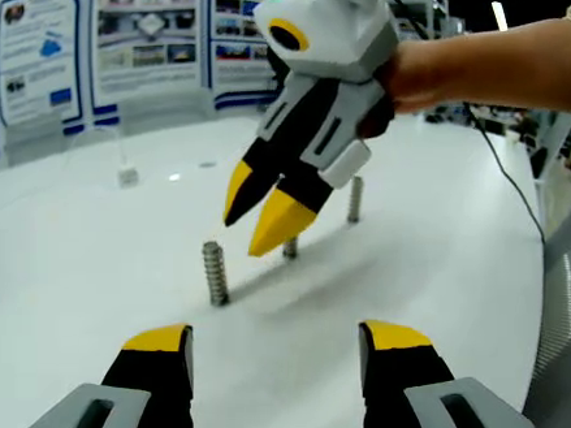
Which one is more in the foreground, the spot at (220, 272) or the spot at (155, 90)? Answer in a sentence. Answer: The spot at (220, 272) is the nearer one.
Which one is more in the foreground, the spot at (464, 138) or the spot at (329, 392)? Answer in a sentence. Answer: The spot at (329, 392) is the nearer one.
Which one is more in the foreground, the spot at (295, 277) or the spot at (150, 397)? Answer in a sentence. Answer: The spot at (150, 397) is the nearer one.
Tell me the distance between the spot at (464, 138) and the spot at (216, 250). Tell me briefly. Answer: Roughly 118.8 cm.
Along the viewing direction, how far away is the spot at (216, 250)? Answer in a sentence. Answer: Its depth is about 19.4 cm.
How distant is the spot at (295, 277) from the spot at (150, 397)? Tell me briefly. Answer: Close to 19.9 cm.
How far are the spot at (329, 392) and the spot at (155, 90) from each other? Tell me briefly. Answer: Just about 222.3 cm.
